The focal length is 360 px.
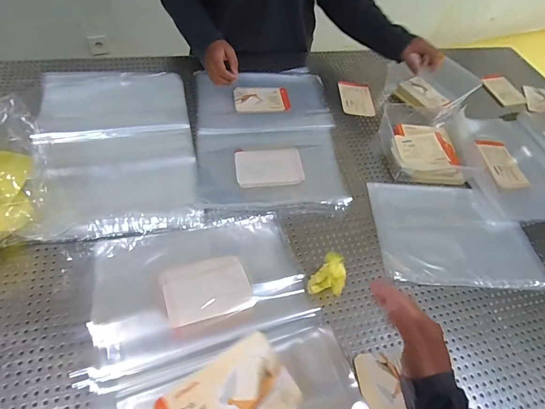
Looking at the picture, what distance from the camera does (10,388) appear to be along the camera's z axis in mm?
490

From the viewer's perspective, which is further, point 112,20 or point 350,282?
point 112,20

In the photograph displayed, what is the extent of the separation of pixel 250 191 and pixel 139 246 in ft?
0.778

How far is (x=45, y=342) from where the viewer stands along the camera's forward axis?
1.746 feet

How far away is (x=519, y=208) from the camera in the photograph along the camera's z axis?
2.575 feet

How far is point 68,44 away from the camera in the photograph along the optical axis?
1.613 m

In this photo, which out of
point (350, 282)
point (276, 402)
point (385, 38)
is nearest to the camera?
point (276, 402)

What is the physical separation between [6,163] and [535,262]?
37.27 inches

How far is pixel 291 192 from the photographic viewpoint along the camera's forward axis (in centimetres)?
73.8

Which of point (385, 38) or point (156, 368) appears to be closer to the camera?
point (156, 368)

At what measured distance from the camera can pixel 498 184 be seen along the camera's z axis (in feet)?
2.670

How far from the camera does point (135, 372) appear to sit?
50.2 centimetres

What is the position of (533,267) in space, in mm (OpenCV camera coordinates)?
(501, 120, 701)

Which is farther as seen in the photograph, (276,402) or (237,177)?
(237,177)

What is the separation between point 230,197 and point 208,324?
0.258 m

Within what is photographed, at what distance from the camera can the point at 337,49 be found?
1.002 metres

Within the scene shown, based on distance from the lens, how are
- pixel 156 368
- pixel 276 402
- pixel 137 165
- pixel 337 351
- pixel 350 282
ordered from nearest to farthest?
pixel 276 402, pixel 156 368, pixel 337 351, pixel 350 282, pixel 137 165

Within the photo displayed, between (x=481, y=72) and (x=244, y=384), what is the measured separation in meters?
1.256

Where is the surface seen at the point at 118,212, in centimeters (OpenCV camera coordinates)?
(-27.4, 1.4, 64.9)

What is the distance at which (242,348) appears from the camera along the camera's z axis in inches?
15.50

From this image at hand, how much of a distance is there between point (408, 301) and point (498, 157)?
60.6cm

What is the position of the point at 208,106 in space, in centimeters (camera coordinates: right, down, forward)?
(-15.3, -23.3, 86.4)

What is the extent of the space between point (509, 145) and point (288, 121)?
1.824 ft
